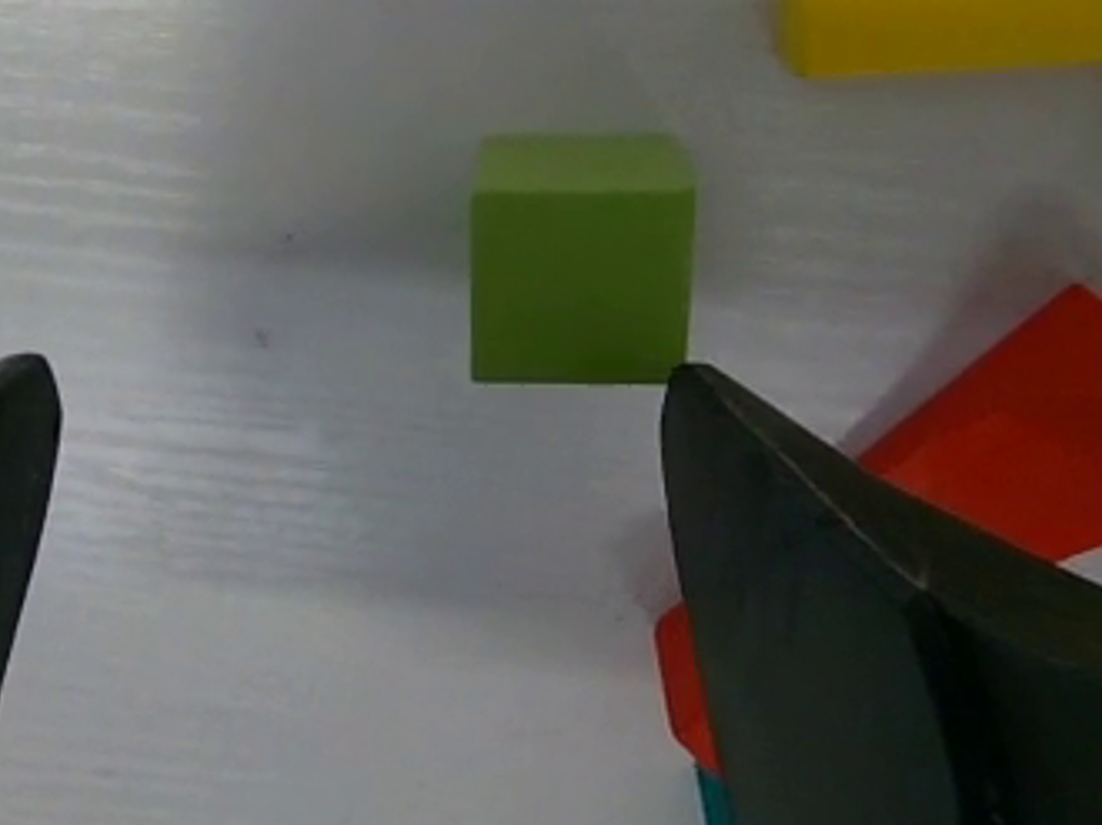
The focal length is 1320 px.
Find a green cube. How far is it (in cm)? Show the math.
Position in the image: (579, 215)
Endpoints: (582, 138), (582, 382)
Span in the image = 382 - 138 = 244 px
Real span ≈ 3.0 cm
Depth = focal length × real span / span in the image = 1320 × 3.0 / 244 = 16.2 cm
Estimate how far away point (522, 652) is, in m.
0.19
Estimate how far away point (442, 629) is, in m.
0.19
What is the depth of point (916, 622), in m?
0.08
